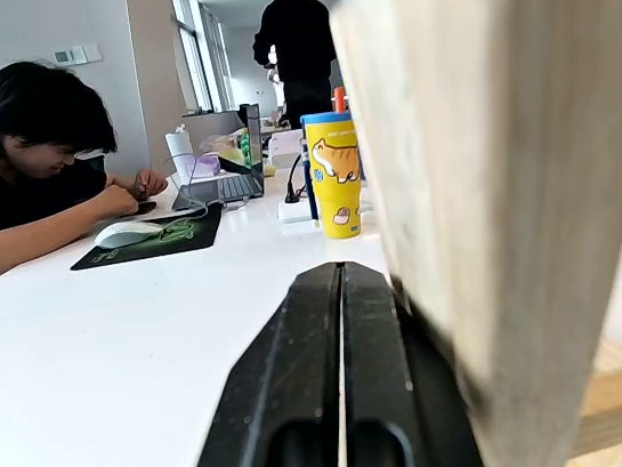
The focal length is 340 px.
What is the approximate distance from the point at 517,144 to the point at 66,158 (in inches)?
40.62

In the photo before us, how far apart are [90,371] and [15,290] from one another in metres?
0.332

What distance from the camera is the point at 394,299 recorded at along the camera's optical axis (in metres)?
0.073

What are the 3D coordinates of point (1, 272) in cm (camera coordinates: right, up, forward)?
(-57.6, -7.3, 68.5)

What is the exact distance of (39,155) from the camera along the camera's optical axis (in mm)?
835

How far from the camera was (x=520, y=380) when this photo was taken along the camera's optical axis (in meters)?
0.057

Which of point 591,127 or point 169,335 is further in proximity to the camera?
point 169,335

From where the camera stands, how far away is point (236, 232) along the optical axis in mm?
703

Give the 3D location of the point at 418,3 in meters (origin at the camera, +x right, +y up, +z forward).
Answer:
(0.016, 0.034, 0.052)

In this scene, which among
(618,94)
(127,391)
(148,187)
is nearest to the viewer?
(618,94)

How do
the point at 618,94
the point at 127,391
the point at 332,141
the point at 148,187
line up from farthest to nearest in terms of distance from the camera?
the point at 148,187
the point at 332,141
the point at 127,391
the point at 618,94

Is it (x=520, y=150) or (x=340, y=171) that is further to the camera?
(x=340, y=171)

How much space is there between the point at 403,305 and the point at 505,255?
27 millimetres

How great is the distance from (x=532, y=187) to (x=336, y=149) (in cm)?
51.9

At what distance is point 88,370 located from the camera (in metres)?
0.355

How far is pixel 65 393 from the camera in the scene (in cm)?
32.9

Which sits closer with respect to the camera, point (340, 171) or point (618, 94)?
point (618, 94)

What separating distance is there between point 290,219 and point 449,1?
2.184 ft

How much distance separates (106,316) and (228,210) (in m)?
0.448

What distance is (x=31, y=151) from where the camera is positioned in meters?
0.827

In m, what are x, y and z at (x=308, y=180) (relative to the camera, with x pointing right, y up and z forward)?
(-0.003, 0.095, 0.631)

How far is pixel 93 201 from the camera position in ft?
2.754

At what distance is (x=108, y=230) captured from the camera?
0.731 metres
